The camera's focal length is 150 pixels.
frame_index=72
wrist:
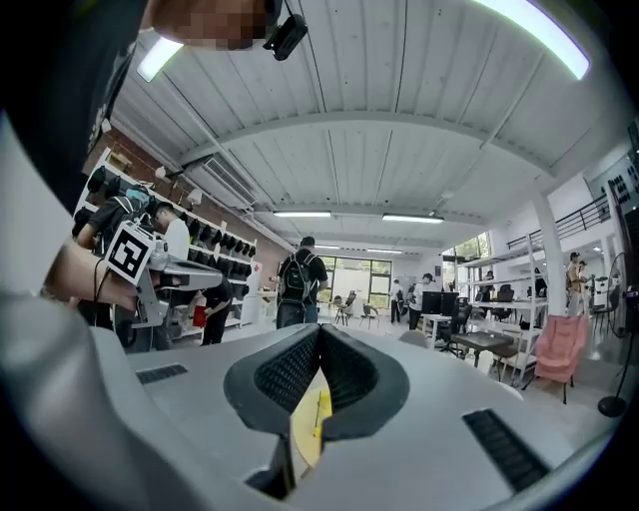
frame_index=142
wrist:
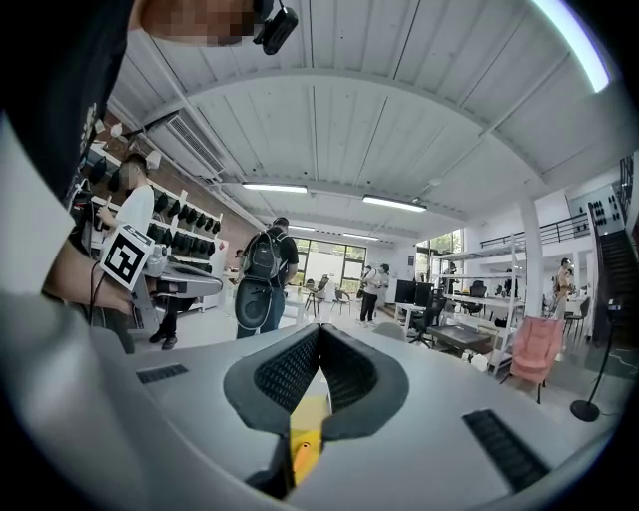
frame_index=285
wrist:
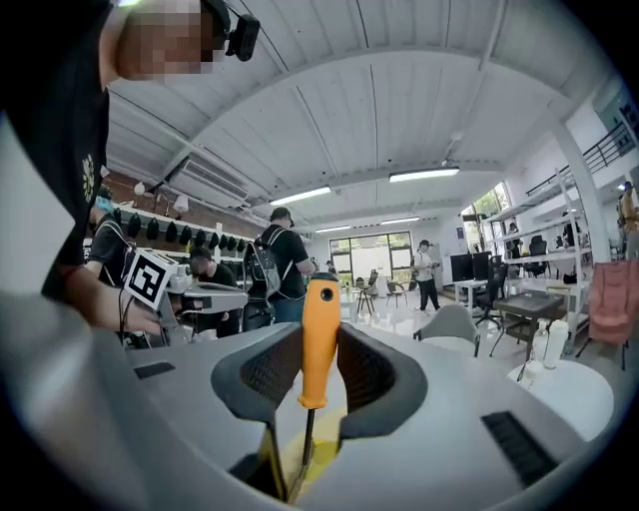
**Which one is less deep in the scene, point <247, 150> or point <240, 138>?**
point <240, 138>

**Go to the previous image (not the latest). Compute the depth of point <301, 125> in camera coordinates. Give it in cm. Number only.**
158

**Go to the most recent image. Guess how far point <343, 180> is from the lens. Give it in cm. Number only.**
266

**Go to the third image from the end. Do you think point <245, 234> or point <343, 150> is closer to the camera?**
point <343, 150>

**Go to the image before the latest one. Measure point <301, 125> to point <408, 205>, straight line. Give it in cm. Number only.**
208

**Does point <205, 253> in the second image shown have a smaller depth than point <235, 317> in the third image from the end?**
Yes.

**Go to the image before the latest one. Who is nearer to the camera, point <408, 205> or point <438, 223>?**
point <408, 205>

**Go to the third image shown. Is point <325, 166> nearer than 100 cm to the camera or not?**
No.

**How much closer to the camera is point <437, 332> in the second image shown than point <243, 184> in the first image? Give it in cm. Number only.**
120

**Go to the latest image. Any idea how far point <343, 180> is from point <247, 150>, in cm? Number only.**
173

